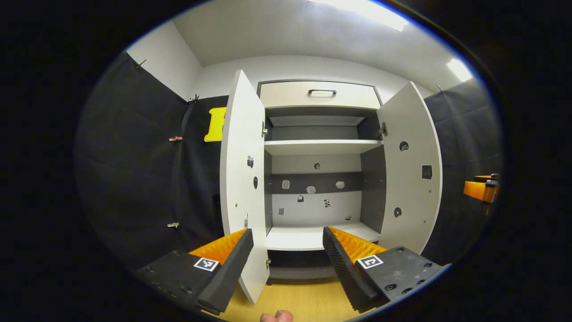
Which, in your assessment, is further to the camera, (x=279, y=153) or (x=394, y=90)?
(x=394, y=90)

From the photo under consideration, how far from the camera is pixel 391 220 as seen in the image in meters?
0.361

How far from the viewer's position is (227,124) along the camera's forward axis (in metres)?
0.253

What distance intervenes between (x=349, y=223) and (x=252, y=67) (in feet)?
6.774

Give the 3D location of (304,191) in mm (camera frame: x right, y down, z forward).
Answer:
(109, 175, 765)

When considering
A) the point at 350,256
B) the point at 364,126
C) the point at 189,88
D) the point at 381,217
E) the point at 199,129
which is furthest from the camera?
the point at 189,88

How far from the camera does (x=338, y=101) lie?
49.5 centimetres

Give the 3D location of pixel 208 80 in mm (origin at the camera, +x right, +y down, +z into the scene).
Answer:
(-978, -1186, 1331)

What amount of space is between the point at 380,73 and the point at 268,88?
196.7cm

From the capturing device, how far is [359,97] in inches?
19.14

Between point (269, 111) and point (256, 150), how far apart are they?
0.240 m

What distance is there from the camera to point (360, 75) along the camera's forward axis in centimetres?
134.2

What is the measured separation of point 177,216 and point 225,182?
0.933 m

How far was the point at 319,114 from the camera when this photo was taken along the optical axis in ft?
1.930

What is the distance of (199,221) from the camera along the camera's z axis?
0.826m

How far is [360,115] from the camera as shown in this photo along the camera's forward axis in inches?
21.71

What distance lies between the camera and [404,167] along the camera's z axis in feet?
1.071

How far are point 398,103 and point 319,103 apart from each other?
304 mm

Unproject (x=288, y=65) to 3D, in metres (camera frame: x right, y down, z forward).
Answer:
(0.048, -1.404, 1.406)

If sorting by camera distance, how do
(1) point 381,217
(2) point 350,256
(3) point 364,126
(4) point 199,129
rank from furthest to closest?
(4) point 199,129 → (3) point 364,126 → (1) point 381,217 → (2) point 350,256

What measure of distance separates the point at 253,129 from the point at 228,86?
4.266ft

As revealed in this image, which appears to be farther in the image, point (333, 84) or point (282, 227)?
point (282, 227)

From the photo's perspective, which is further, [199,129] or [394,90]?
[394,90]
